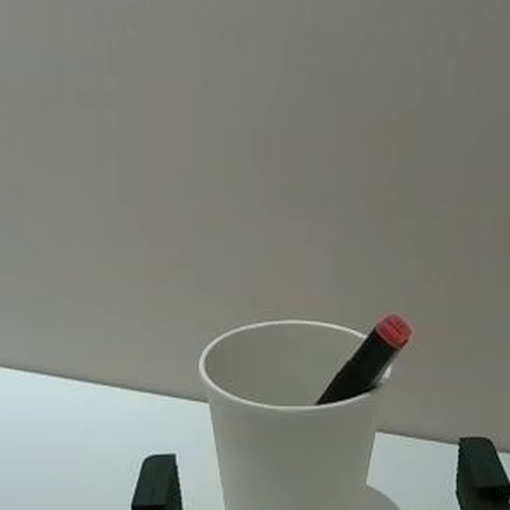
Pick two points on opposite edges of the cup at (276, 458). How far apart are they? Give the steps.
Real size ≈ 6.6 cm
Opposite edges: (220, 469), (372, 442)
Size in the image = √((372 − 220)² + (469 − 442)²) = 154 px
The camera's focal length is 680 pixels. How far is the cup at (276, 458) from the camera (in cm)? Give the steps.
Depth = focal length × real size ÷ size in the image = 680 × 6.6 ÷ 154 = 29.1 cm
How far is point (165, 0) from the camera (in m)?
0.389
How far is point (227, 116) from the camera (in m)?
0.403
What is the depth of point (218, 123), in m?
0.406
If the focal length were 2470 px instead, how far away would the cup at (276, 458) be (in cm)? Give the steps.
Depth = focal length × real size ÷ size in the image = 2470 × 6.6 ÷ 154 = 105.9 cm
